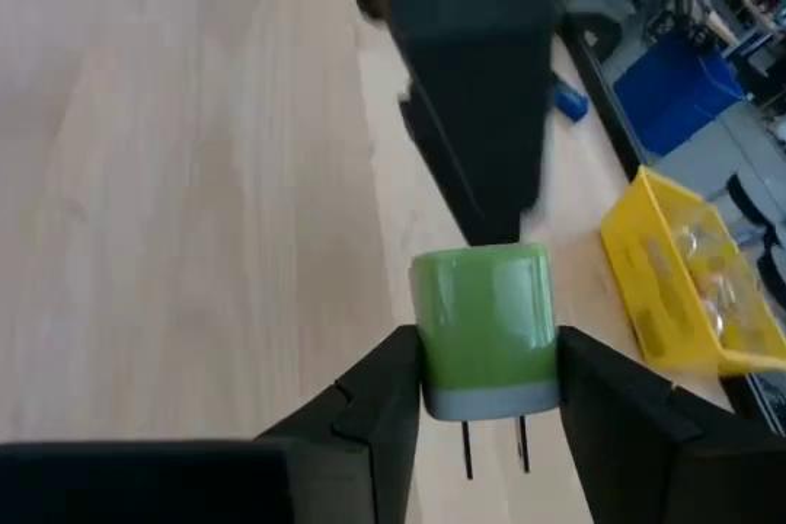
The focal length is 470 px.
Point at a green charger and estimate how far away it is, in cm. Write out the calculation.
Position in the image: (481, 328)
Edge pixels: (476, 247), (498, 417)
Span in pixels = √((498 − 476)² + (417 − 247)²) = 171 px
Physical span ≈ 3.5 cm
Depth = focal length × physical span / span in pixels = 470 × 3.5 / 171 = 9.6 cm
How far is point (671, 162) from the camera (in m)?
2.890
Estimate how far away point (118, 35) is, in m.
0.220
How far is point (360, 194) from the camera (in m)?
0.258
